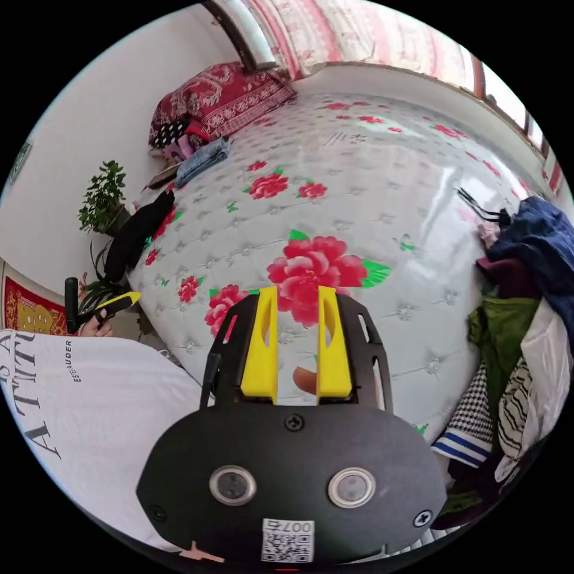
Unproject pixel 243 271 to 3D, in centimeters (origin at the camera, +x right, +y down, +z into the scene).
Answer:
(-12.5, -5.6, 45.2)

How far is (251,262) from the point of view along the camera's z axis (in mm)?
454

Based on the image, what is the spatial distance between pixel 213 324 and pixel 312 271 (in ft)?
0.97

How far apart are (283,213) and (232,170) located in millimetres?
499

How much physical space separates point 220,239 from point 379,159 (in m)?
0.71

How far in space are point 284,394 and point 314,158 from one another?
0.83 metres

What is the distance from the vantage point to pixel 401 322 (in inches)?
12.28

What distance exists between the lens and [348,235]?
411 mm

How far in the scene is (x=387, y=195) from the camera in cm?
42.7

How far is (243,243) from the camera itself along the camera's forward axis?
19.18 inches

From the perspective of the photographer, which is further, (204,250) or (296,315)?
(204,250)

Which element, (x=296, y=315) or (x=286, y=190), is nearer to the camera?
(x=296, y=315)

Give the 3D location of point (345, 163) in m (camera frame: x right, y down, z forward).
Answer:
(0.224, -0.503, 0.521)

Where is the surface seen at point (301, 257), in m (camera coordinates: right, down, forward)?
(0.033, -0.088, 0.420)

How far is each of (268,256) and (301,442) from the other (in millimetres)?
435

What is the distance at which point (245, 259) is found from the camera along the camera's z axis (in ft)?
1.52

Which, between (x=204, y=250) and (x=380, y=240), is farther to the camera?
(x=204, y=250)

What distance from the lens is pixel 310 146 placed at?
0.62m

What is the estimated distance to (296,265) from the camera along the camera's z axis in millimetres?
415

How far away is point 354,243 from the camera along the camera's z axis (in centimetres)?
40.1

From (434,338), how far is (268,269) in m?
0.44
